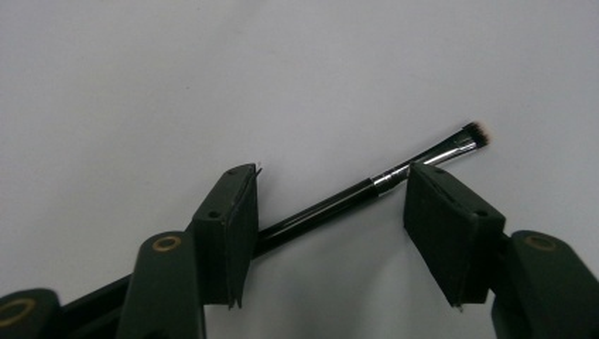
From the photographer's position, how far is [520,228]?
105 millimetres

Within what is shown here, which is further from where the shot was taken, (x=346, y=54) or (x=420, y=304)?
(x=346, y=54)

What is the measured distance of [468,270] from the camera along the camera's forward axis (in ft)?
0.214

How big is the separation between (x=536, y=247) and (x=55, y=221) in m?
0.144

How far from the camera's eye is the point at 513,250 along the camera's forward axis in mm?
60

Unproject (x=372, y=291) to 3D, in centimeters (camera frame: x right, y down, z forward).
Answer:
(2.4, 4.0, 10.1)

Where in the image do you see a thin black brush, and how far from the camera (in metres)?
[339,202], 0.104 metres

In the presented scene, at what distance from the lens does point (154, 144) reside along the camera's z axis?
11.7cm

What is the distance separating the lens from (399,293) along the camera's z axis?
0.100m

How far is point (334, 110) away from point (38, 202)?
0.115 metres

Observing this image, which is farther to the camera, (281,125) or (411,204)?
(281,125)

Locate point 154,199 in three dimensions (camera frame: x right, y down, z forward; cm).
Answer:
(-5.3, 1.1, 11.1)

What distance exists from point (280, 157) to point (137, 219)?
0.056 meters

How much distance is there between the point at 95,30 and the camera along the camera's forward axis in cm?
13.1

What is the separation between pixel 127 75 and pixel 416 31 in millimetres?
120

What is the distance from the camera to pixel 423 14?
5.05 inches

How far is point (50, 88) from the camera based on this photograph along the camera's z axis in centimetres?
12.5
